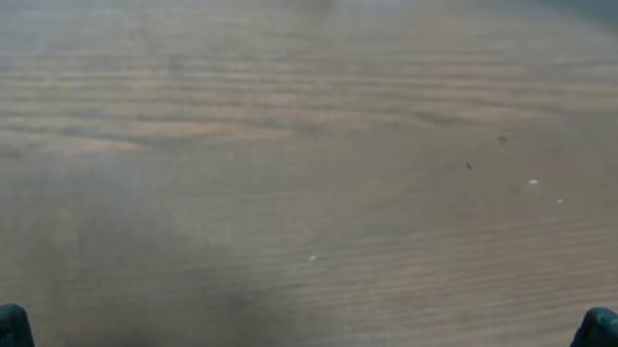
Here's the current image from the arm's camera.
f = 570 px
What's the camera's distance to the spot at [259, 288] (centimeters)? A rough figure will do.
roughly 26 centimeters

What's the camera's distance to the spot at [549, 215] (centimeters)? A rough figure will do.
roughly 32 centimeters

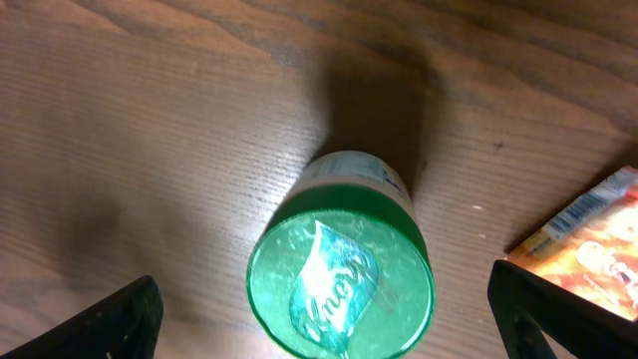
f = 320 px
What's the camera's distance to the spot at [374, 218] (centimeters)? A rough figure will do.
roughly 10 centimeters

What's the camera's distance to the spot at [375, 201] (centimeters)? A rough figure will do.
roughly 11 centimeters

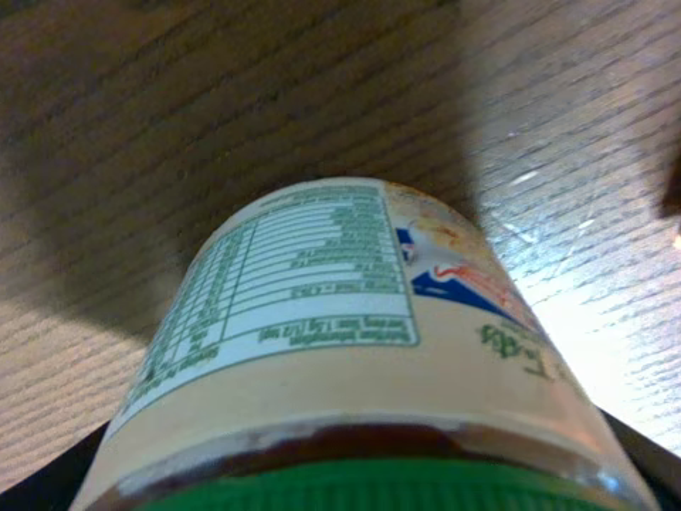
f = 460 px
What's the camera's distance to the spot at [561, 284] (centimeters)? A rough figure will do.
roughly 10 centimeters

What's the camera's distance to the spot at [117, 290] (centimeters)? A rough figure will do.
roughly 10 centimeters

